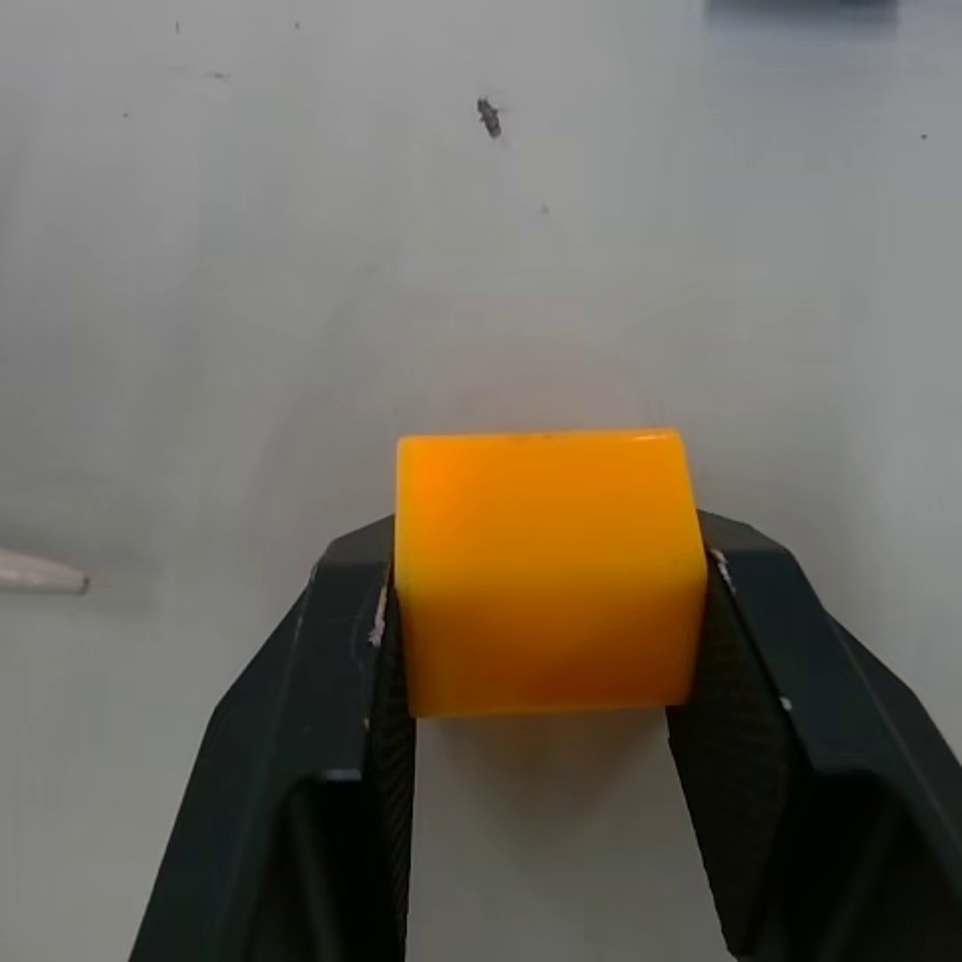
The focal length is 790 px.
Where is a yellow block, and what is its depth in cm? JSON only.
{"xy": [550, 576], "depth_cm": 7.3}
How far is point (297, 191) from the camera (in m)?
0.129
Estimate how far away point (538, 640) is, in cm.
7.4
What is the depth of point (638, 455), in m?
0.079
